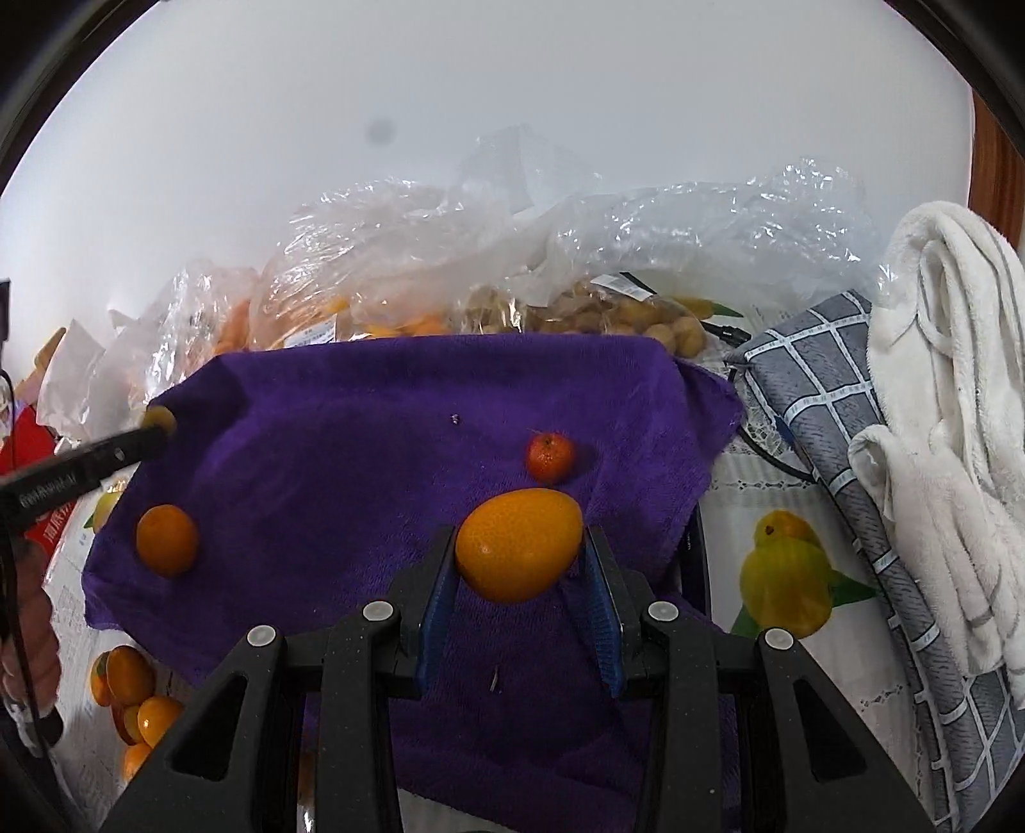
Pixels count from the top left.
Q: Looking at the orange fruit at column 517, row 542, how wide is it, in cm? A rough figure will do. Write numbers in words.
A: Three centimetres.
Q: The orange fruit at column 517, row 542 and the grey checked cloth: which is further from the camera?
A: The grey checked cloth.
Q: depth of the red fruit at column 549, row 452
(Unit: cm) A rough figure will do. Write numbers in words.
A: Seventeen centimetres.
